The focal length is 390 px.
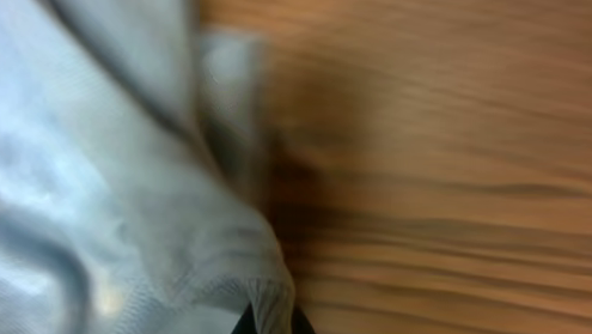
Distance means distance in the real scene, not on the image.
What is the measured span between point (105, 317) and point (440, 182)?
0.391 feet

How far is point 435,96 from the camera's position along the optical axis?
122mm

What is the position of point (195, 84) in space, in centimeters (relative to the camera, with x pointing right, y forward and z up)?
(-3.2, 12.2, 2.6)

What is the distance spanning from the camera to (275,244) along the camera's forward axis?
0.127 metres

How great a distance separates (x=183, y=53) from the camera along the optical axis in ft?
0.400

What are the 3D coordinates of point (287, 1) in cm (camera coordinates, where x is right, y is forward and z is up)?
(-0.3, 12.3, 5.1)

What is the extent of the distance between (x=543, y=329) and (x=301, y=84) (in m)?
0.109

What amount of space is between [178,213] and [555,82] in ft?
0.394

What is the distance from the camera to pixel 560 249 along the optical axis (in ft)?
0.403

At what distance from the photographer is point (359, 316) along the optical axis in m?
0.128

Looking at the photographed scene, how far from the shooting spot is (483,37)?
0.394ft

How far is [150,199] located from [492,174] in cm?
10.6

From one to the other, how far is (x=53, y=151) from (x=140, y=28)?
0.049 m

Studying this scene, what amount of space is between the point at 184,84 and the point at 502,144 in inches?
3.94

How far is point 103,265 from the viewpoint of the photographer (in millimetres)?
125

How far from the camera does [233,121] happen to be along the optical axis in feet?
0.403

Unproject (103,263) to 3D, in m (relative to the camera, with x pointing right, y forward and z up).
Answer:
(-0.065, 0.125, -0.032)

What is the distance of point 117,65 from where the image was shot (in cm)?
12.3
